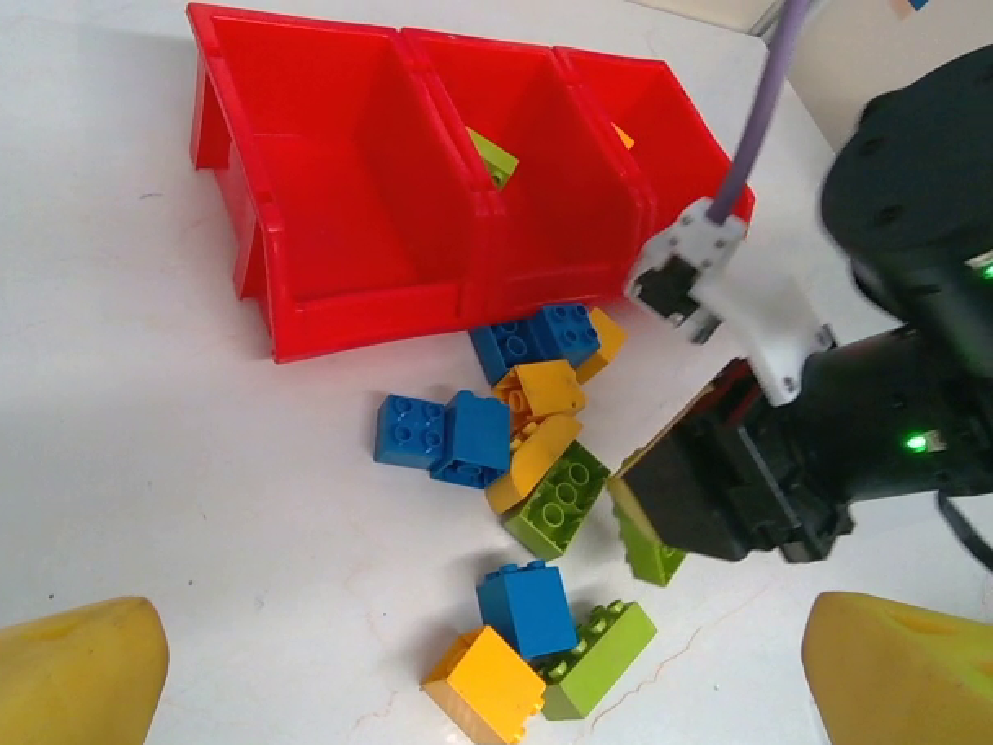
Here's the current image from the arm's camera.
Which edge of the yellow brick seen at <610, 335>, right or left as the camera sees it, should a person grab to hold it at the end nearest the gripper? left
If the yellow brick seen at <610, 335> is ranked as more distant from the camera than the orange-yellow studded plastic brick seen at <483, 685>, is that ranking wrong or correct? correct
